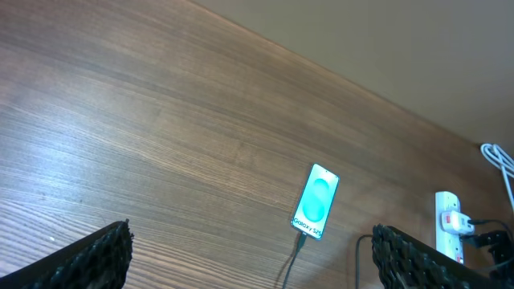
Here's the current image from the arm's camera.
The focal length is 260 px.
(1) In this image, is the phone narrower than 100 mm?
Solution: Yep
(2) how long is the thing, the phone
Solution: Roughly 143 mm
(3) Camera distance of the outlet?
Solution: Roughly 601 mm
